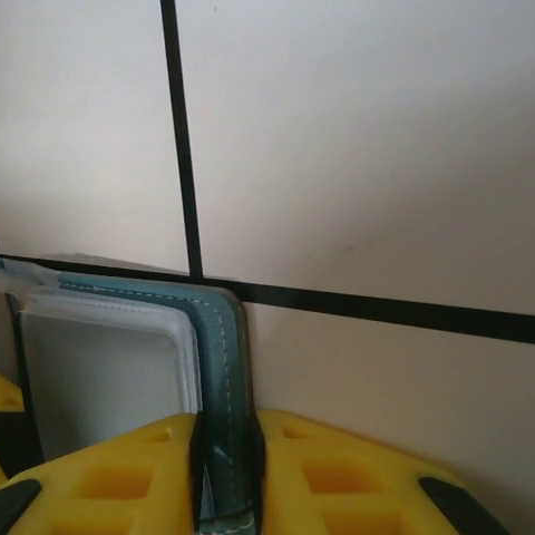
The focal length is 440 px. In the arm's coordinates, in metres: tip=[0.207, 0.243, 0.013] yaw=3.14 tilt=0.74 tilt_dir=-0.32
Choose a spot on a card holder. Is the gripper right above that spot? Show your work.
Card holder: pixel (224, 379)
Going straight down, the gripper lands at: (227, 434)
Offset right in the image ≈ 0.000 m
Offset up in the image ≈ 0.013 m
Image right, in the arm's axes = (cos(yaw), sin(yaw)) = (cos(3.14), sin(3.14)) = (-1.000, 0.002)
Image up, in the arm's axes = (-sin(yaw), cos(yaw)) = (-0.002, -1.000)
Move = offset right * image right + offset up * image up = 0.000 * (-1.000, 0.002) + 0.013 * (-0.002, -1.000) = (0.000, -0.013) m
New position = tip + move = (0.207, 0.243) + (0.000, -0.013) = (0.207, 0.230) m
Distance to move = sqrt(0.000^2 + (-0.013)^2) = 0.013 m
Lined up (within 0.02 m)? 0.013 < 0.02, so yes
